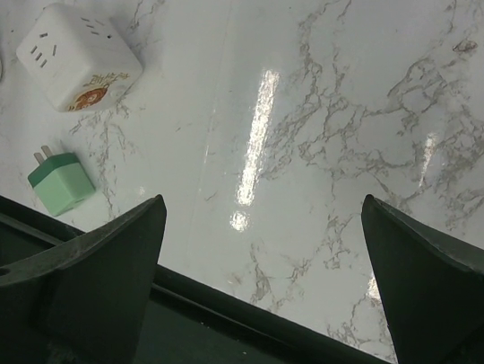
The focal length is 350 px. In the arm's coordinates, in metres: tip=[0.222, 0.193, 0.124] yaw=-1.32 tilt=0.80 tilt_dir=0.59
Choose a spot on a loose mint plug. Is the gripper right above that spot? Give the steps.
Loose mint plug: at (61, 182)
Where the gripper would land: (315, 166)
Gap right in the picture: about -0.217 m
Gap up in the picture: about -0.019 m
Picture right, in the arm's axes = (cos(yaw), sin(yaw)) = (cos(-1.32), sin(-1.32)) = (0.248, -0.969)
Picture up, in the arm's axes = (-sin(yaw), cos(yaw)) = (0.969, 0.248)
Move = gap right * picture right + gap up * picture up = -0.217 * (0.248, -0.969) + (-0.019) * (0.969, 0.248) = (-0.072, 0.206) m
Goal = tip + move = (0.222, 0.193) + (-0.072, 0.206) = (0.150, 0.399) m
Distance to move = sqrt((-0.072)^2 + 0.206^2) = 0.218 m
Lined up (within 0.02 m)? 0.218 >= 0.02, so no
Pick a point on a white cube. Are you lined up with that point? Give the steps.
White cube: at (77, 57)
Where the gripper would land: (315, 166)
Gap right in the picture: about -0.151 m
Gap up in the picture: about 0.079 m
Picture right, in the arm's axes = (cos(yaw), sin(yaw)) = (cos(-1.32), sin(-1.32)) = (0.248, -0.969)
Picture up, in the arm's axes = (-sin(yaw), cos(yaw)) = (0.969, 0.248)
Move = gap right * picture right + gap up * picture up = -0.151 * (0.248, -0.969) + 0.079 * (0.969, 0.248) = (0.039, 0.166) m
Goal = tip + move = (0.222, 0.193) + (0.039, 0.166) = (0.261, 0.359) m
Distance to move = sqrt(0.039^2 + 0.166^2) = 0.171 m
Lined up (within 0.02 m)? 0.171 >= 0.02, so no
